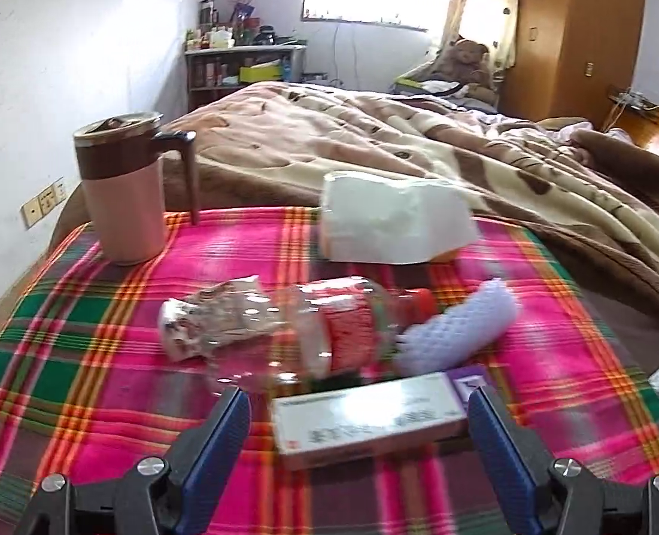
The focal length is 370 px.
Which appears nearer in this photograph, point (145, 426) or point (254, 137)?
point (145, 426)

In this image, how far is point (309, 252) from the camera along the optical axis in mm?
351

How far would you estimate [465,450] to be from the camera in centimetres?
18.9

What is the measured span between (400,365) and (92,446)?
0.661ft

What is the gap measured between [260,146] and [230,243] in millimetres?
430

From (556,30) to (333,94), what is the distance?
1.383 metres

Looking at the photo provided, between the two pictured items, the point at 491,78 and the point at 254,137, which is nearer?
the point at 254,137

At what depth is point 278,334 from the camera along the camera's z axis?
0.254 metres

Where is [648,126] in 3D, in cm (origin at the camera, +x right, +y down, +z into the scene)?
(156.9, -76.5, 123.5)

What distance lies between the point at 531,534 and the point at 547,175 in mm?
841

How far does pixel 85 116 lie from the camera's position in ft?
3.921

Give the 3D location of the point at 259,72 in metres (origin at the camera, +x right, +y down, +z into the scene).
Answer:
(-0.443, -1.197, 2.011)

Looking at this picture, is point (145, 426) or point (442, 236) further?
point (442, 236)

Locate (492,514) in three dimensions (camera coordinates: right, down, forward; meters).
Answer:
(0.087, 0.133, 0.153)

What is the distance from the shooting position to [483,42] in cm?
204.4

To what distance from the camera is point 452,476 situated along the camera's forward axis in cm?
17.6

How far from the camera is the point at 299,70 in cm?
219.5

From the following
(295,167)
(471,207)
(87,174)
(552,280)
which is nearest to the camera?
(87,174)

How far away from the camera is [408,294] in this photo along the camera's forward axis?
24.9 centimetres

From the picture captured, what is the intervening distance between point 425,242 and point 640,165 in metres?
1.101

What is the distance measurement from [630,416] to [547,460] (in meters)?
0.231

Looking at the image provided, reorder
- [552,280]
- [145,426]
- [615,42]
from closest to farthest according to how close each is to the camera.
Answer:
[145,426], [552,280], [615,42]

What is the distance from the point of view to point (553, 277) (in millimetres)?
342
